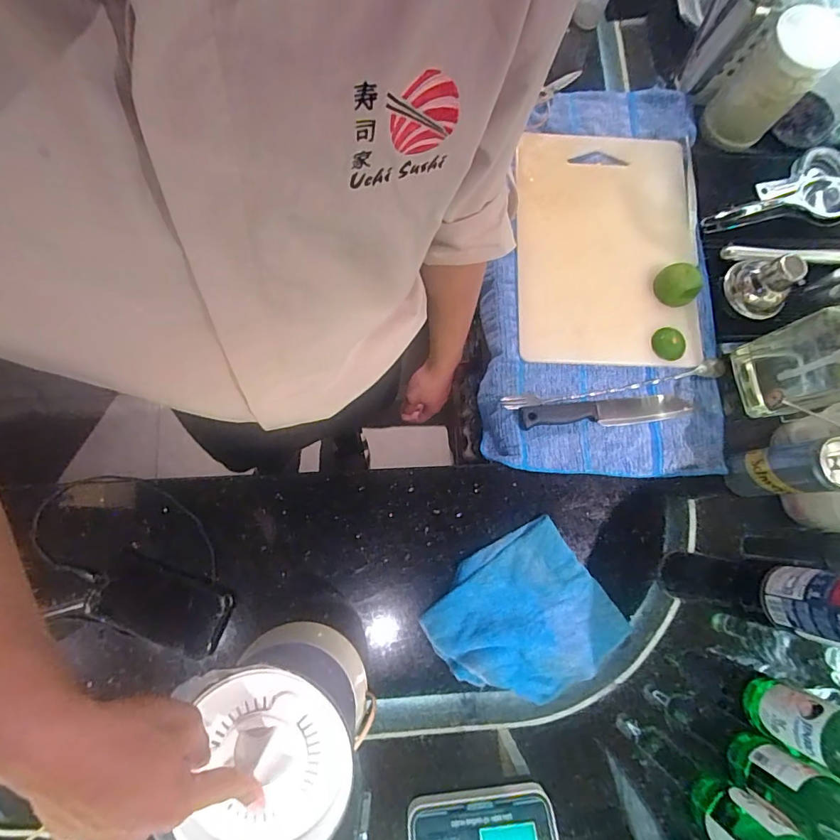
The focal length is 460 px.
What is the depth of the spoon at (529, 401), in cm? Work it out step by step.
Edges: (504, 408), (724, 367)
Actual span across the line of sight ≈ 30.0 cm
Apparent span = √((724 − 504)² + (408 − 367)²) = 224 px
Distance = focal length × actual span / apparent span = 460 × 30.0 / 224 = 61.6 cm
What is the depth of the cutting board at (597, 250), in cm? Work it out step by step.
Edges: (609, 137), (609, 365)
Actual span across the line of sight ≈ 32.3 cm
Apparent span = 365 − 137 = 228 px
Distance = focal length × actual span / apparent span = 460 × 32.3 / 228 = 65.2 cm
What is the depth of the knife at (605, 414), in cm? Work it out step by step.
Edges: (520, 419), (692, 406)
Actual span across the line of sight ≈ 22.5 cm
Apparent span = √((692 − 520)² + (419 − 406)²) = 172 px
Distance = focal length × actual span / apparent span = 460 × 22.5 / 172 = 60.2 cm
